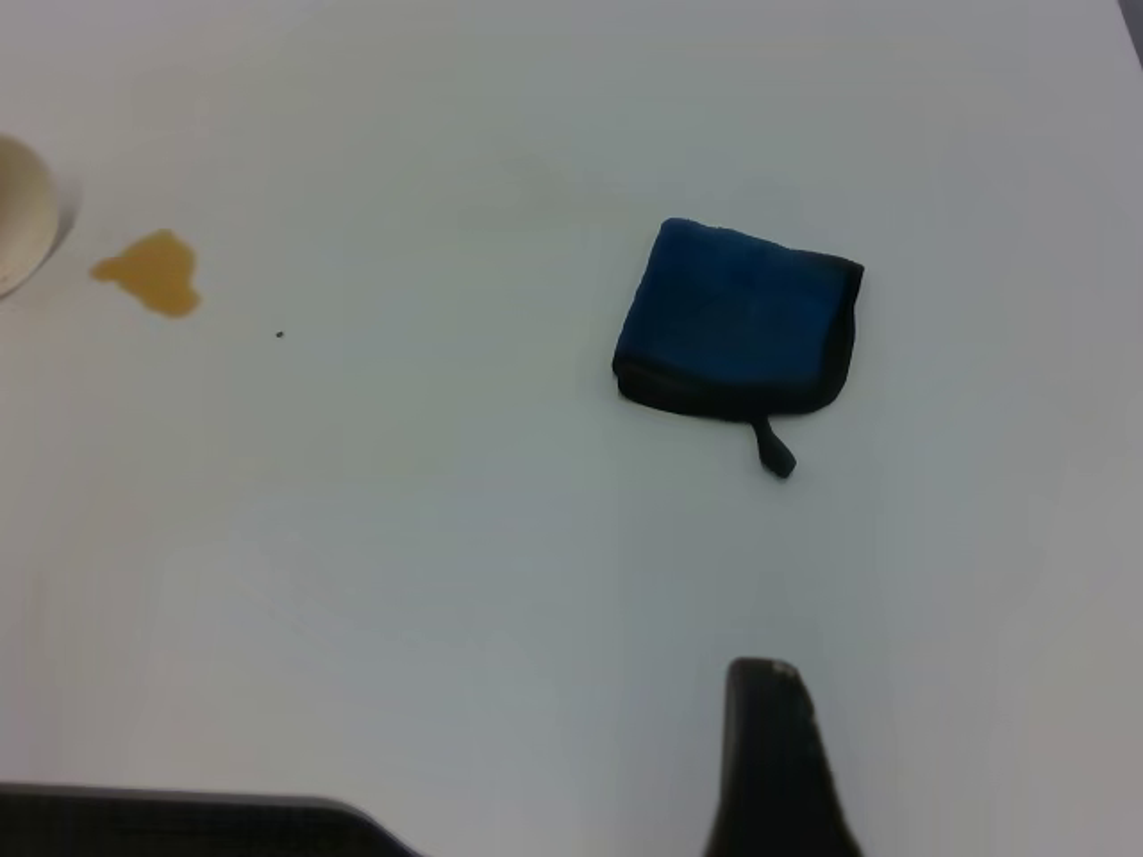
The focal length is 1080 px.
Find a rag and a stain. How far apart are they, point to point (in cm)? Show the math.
Rag: pixel (742, 340), depth: about 56.2 cm
Stain: pixel (147, 272), depth: about 60.8 cm
Offset across the image: about 32.6 cm
Depth offset = 60.8 - 56.2 = 4.6 cm
Total distance = sqrt(offset across the image^2 + depth offset^2) = sqrt(32.6^2 + 4.6^2) = 32.9 cm
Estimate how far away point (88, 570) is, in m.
0.514
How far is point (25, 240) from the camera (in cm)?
61.8
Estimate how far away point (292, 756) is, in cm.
46.9
